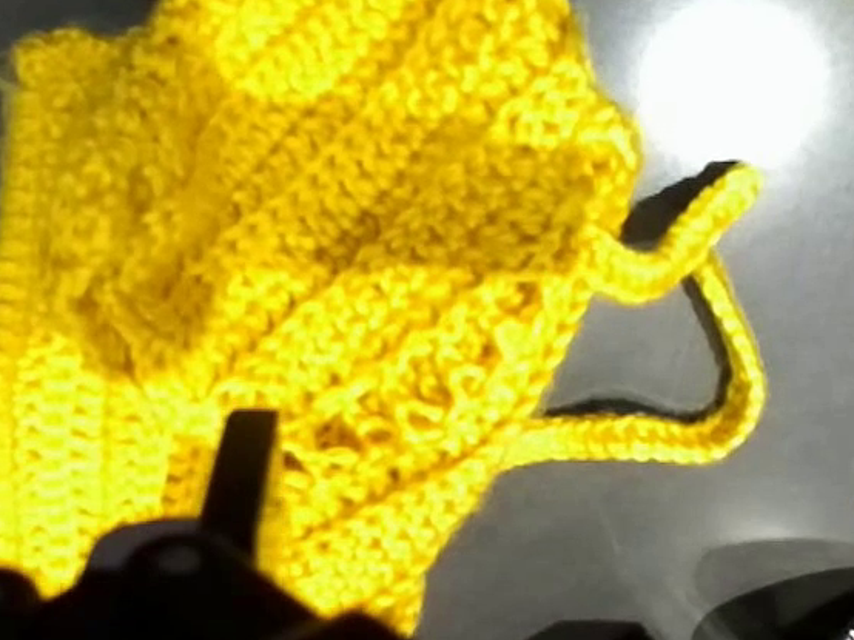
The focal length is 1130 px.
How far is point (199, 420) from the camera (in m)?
0.258
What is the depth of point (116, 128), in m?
0.243
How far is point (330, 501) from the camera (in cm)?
26.7
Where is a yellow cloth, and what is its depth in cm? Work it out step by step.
Location: (315, 192)
Edge pixels: (153, 13), (459, 523)
Span in the image = √((459 - 153)² + (523 - 13)²) = 595 px
Physical span ≈ 13.7 cm
Distance = focal length × physical span / span in the image = 1130 × 13.7 / 595 = 26.0 cm
